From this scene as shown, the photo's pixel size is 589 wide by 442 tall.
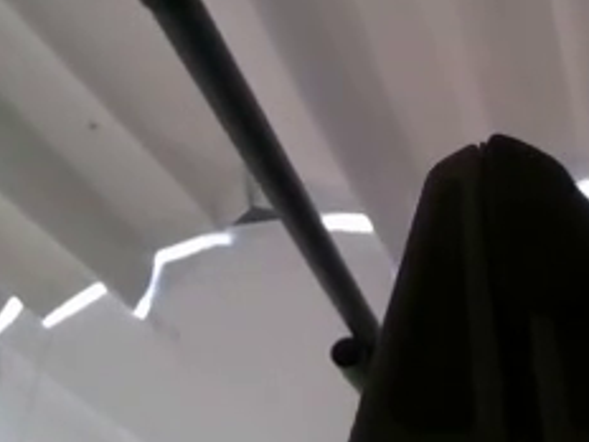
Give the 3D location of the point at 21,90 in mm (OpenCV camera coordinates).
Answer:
(-404, -200, 1312)

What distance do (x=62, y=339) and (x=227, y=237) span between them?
36.3 cm

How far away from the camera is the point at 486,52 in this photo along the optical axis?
1165 millimetres

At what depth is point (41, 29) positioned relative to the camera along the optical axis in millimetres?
1207

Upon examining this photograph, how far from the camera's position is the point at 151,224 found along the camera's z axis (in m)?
1.603

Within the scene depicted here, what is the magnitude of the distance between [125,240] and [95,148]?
231mm

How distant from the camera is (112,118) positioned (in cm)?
136.7

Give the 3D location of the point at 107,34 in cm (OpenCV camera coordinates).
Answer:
(-26.0, -27.0, 122.5)

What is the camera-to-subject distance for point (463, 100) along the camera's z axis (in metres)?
1.268

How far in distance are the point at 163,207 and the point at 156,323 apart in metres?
0.217

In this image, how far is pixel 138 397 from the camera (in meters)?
1.516

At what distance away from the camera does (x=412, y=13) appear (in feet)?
3.671

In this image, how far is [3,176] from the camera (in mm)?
1366

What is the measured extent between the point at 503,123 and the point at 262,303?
21.88 inches

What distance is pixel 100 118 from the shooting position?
1.366 meters

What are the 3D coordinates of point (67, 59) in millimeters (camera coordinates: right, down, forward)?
(-321, -236, 1247)

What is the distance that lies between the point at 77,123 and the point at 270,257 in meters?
0.427
